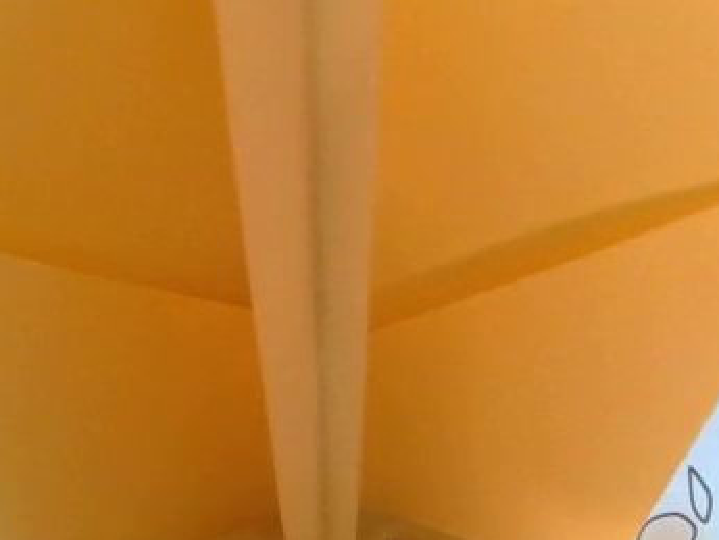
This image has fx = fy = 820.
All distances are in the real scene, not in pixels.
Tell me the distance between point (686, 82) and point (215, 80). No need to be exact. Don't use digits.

Five centimetres

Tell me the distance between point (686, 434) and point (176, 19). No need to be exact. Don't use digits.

Seven centimetres

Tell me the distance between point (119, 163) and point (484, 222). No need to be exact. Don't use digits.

Four centimetres

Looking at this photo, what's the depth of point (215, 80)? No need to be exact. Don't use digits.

Eight centimetres

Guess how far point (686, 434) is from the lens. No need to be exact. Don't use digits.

Nine centimetres

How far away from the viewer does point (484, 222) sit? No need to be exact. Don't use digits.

Eight centimetres

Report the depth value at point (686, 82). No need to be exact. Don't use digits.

Eight centimetres

